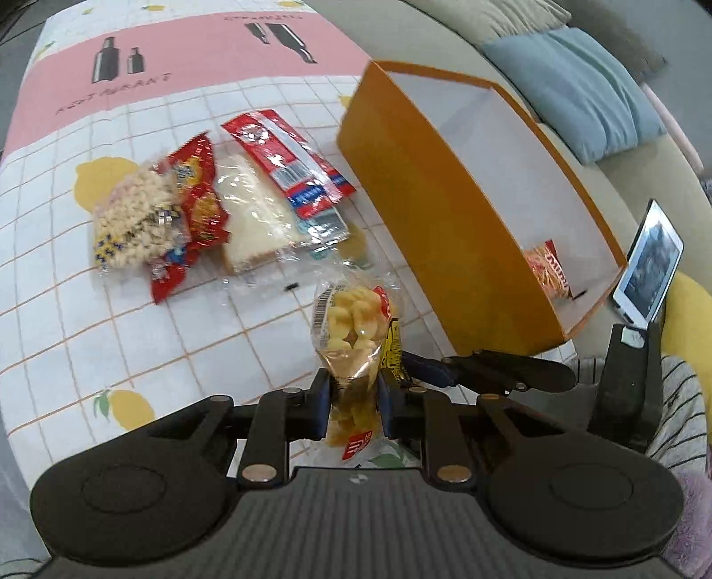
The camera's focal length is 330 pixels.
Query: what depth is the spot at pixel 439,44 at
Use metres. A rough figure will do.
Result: about 0.60 metres
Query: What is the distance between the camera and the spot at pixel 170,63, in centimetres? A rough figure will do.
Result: about 31 centimetres
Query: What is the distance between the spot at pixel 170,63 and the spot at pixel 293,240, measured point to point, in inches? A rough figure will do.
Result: about 14 inches
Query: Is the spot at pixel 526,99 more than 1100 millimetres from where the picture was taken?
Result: no
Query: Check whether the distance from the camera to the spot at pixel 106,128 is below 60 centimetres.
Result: yes
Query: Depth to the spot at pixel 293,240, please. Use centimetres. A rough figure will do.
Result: about 24 centimetres
